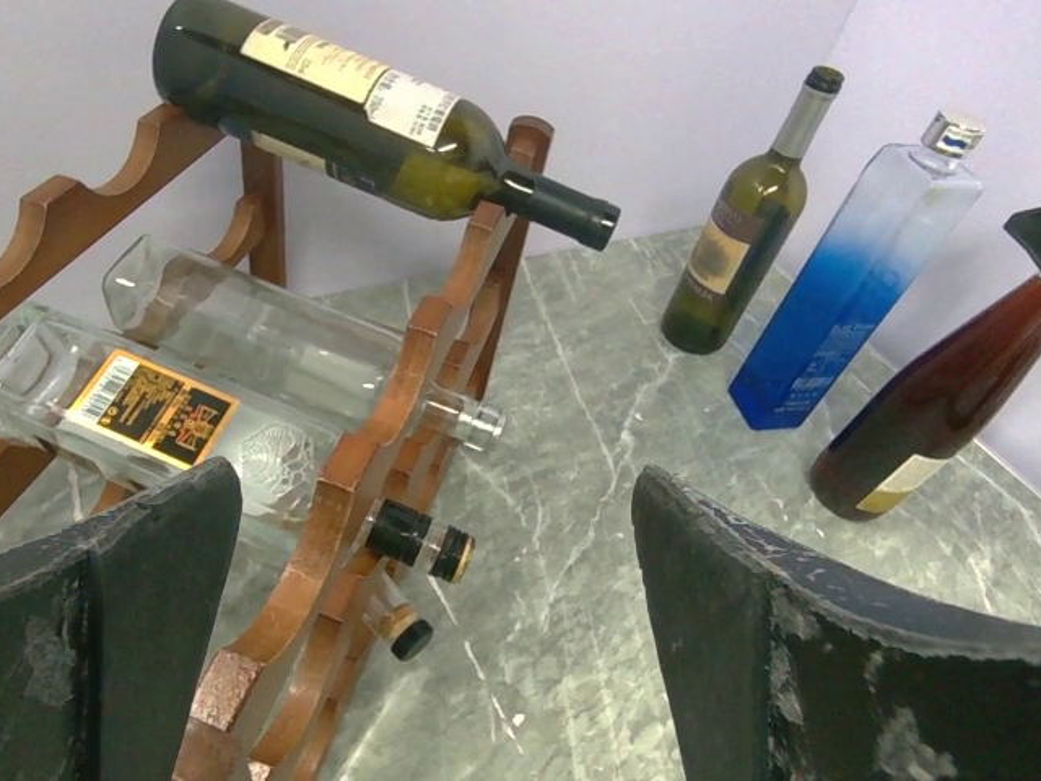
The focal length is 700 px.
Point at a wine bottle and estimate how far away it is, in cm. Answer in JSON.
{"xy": [937, 402], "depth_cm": 52.1}
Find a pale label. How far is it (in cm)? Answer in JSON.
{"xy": [290, 49], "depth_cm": 40.4}
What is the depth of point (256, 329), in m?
0.434
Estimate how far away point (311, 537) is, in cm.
26.1
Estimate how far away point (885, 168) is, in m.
0.521
